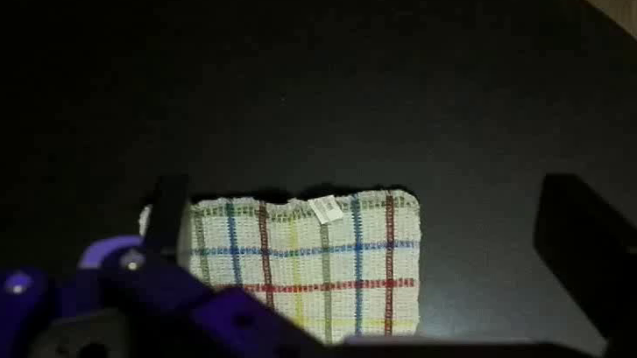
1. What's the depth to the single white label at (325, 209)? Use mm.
580 millimeters
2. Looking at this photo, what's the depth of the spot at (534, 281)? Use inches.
25.1 inches
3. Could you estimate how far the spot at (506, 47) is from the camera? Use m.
0.524 meters
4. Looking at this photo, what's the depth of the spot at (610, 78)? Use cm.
54.3 centimeters
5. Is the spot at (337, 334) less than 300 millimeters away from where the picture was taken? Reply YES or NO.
NO
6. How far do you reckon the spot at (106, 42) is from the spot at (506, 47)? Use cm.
31.9 centimeters
